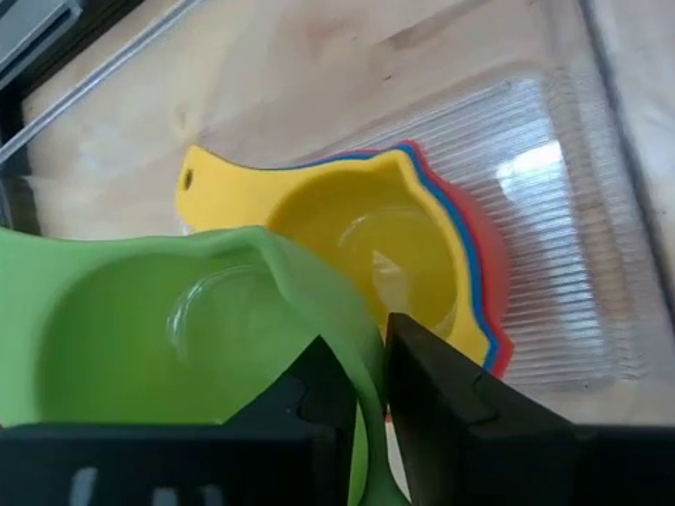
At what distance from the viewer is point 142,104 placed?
0.266 metres

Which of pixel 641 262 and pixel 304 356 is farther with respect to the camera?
pixel 641 262

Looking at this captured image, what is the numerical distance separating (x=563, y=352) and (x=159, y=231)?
0.218m

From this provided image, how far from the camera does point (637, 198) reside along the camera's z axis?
14.8 cm

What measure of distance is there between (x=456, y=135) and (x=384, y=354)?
0.349 ft

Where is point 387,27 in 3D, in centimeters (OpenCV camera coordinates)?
(2.0, -9.2, 18.7)

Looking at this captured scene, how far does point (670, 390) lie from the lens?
147 millimetres

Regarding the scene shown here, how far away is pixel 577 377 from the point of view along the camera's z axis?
16.1cm

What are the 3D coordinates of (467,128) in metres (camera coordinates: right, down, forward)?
(0.049, -0.047, 0.173)

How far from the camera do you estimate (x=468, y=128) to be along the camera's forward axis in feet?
0.568

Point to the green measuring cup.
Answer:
[142, 331]

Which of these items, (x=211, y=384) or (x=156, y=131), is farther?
(x=156, y=131)

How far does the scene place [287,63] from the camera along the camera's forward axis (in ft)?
0.696

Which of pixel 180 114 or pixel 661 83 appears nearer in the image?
pixel 661 83

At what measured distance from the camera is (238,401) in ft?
0.389

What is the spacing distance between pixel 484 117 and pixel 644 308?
0.279 feet

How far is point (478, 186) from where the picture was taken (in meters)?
0.173

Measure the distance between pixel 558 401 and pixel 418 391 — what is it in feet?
0.365

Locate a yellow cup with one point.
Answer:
[366, 245]
